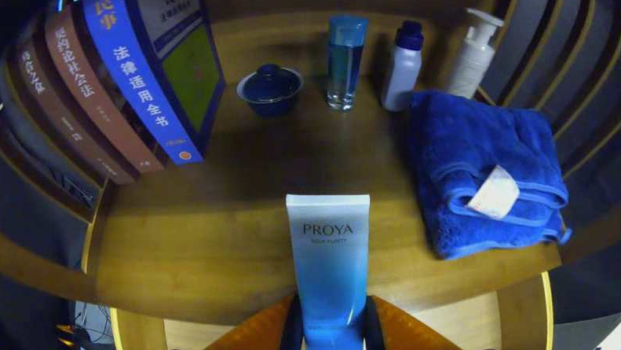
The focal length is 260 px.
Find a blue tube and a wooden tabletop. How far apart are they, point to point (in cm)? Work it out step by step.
Blue tube: pixel (330, 276), depth ≈ 11.7 cm
Wooden tabletop: pixel (206, 237), depth ≈ 21.2 cm
Offset across the image ≈ 11.7 cm
Depth offset = 21.2 − 11.7 = 9.5 cm
Straight-line distance = √(offset across the image² + depth offset²) = √(11.7² + 9.5²) = 15.1 cm
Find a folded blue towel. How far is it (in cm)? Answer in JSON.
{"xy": [484, 170], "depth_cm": 18.1}
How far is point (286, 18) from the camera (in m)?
0.230
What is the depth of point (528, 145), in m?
0.199
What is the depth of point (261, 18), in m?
0.223
